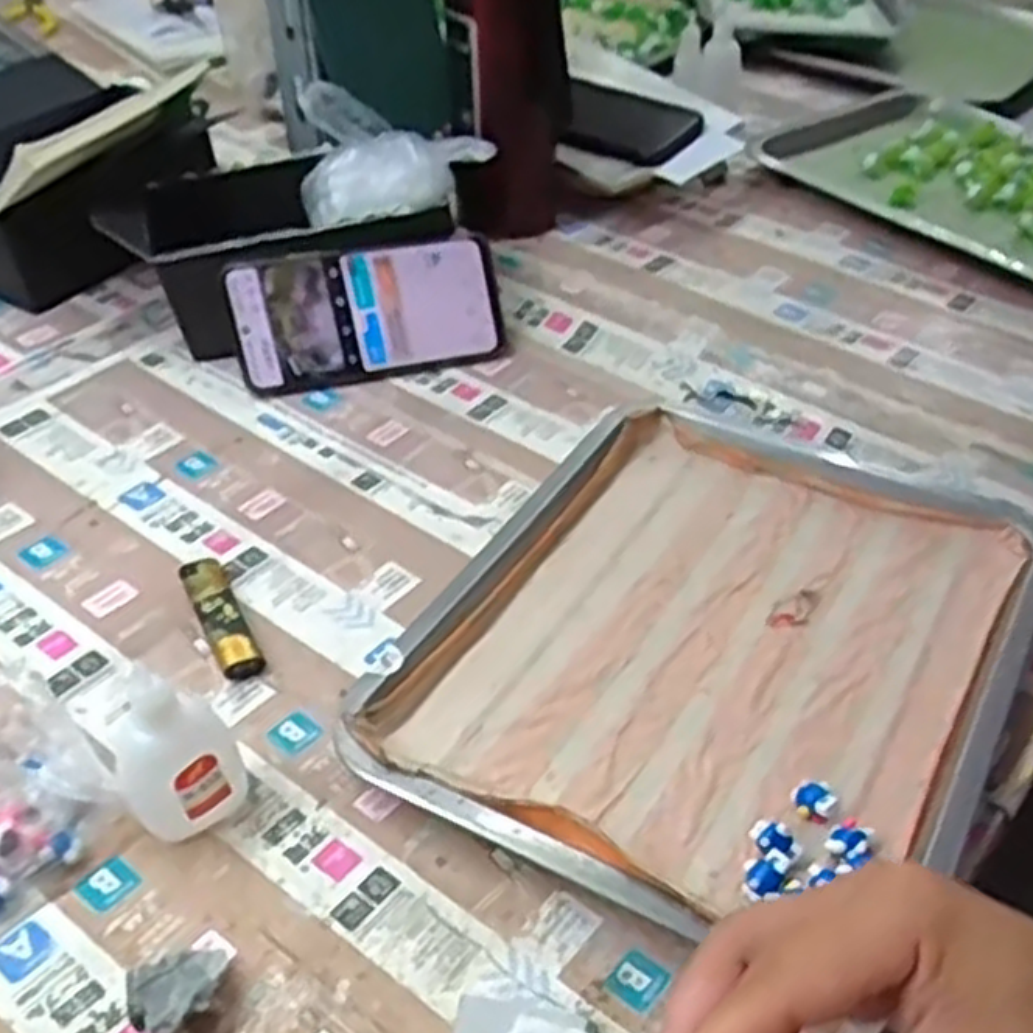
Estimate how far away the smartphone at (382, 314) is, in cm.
63.1
